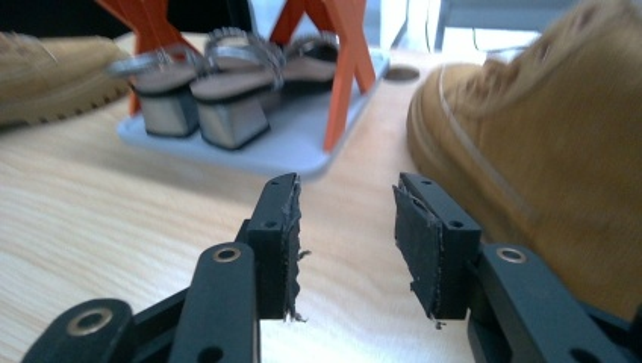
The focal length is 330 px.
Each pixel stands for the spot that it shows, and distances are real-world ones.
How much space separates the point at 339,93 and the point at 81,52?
33.8cm

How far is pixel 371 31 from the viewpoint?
1.631 metres

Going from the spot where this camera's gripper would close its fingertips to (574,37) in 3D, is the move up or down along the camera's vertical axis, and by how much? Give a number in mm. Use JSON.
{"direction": "up", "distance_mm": 56}

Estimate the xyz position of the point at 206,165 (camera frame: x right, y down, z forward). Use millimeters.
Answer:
(-104, -15, 302)

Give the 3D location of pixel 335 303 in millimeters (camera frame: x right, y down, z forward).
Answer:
(9, 72, 193)

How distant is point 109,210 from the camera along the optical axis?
0.880ft

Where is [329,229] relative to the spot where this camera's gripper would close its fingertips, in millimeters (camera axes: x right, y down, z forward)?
(-2, 26, 123)

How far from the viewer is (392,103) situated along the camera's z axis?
35.5 centimetres

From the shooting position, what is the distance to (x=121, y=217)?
0.262 metres

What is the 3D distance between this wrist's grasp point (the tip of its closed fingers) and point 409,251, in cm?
2.8

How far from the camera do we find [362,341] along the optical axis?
17.6cm

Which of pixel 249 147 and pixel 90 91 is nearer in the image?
pixel 249 147

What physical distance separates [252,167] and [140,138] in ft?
0.436

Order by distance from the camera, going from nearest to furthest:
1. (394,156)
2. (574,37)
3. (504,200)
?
(574,37)
(504,200)
(394,156)

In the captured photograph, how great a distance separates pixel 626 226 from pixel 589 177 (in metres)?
0.018

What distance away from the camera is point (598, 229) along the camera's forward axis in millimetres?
114

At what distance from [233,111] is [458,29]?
1.598 metres

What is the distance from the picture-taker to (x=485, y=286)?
0.067 metres

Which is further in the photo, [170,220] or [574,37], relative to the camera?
[170,220]

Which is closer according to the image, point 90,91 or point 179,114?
point 179,114

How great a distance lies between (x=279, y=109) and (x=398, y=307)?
237 mm

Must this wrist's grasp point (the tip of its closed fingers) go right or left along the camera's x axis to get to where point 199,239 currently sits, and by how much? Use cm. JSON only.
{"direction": "left", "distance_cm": 9.6}

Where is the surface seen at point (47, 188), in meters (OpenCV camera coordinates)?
(-0.249, 0.006, 0.298)

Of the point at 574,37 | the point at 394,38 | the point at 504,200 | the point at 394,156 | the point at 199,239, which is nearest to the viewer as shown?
the point at 574,37

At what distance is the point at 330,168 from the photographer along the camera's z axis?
284 mm

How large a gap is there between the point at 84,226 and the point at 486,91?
0.299m

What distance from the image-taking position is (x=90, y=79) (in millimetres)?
393
